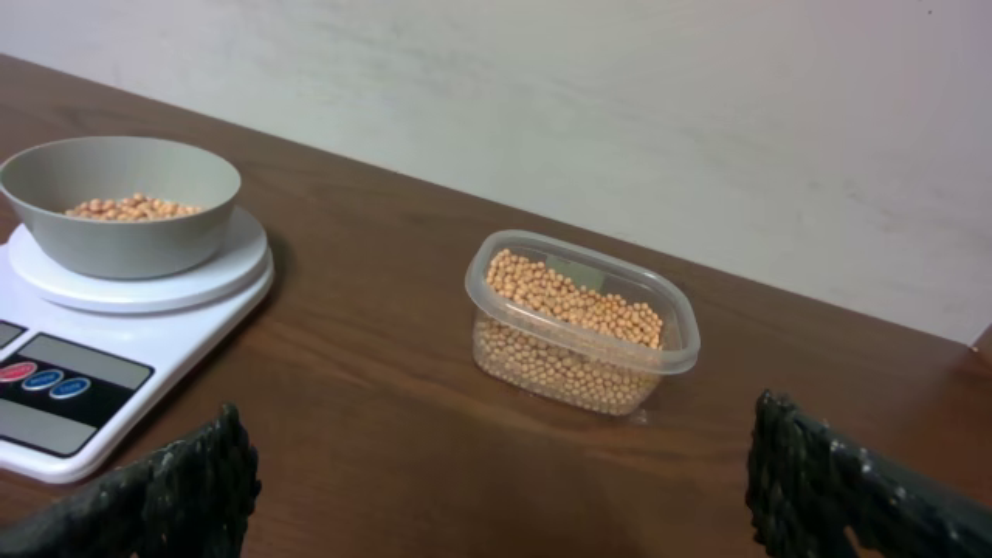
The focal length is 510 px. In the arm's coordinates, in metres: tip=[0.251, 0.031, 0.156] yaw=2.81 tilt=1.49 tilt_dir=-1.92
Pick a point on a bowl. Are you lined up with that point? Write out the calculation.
Bowl: pixel (70, 171)
Going straight down, the gripper lands: below the picture
Error right in the picture ≈ -0.258 m
Error up in the picture ≈ 0.238 m
Picture right, in the arm's axes = (cos(yaw), sin(yaw)) = (cos(2.81), sin(2.81)) = (-0.946, 0.326)
Picture up, in the arm's axes = (-sin(yaw), cos(yaw)) = (-0.326, -0.946)
Move = error right · picture right + error up · picture up = -0.258 · (-0.946, 0.326) + 0.238 · (-0.326, -0.946) = (0.166, -0.309) m
Goal = tip + move = (0.251, 0.031) + (0.166, -0.309) = (0.417, -0.278) m
Distance to move = √(0.166² + (-0.309)²) = 0.351 m
Lined up (within 0.02 m)? 0.351 ≥ 0.02, so no
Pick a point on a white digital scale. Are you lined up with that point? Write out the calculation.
White digital scale: pixel (104, 340)
Going straight down, the gripper lands: below the picture
Error right in the picture ≈ -0.186 m
Error up in the picture ≈ 0.151 m
Picture right, in the arm's axes = (cos(yaw), sin(yaw)) = (cos(2.81), sin(2.81)) = (-0.946, 0.326)
Picture up, in the arm's axes = (-sin(yaw), cos(yaw)) = (-0.326, -0.946)
Move = error right · picture right + error up · picture up = -0.186 · (-0.946, 0.326) + 0.151 · (-0.326, -0.946) = (0.127, -0.203) m
Goal = tip + move = (0.251, 0.031) + (0.127, -0.203) = (0.378, -0.172) m
Distance to move = √(0.127² + (-0.203)²) = 0.239 m
Lined up (within 0.02 m)? 0.239 ≥ 0.02, so no
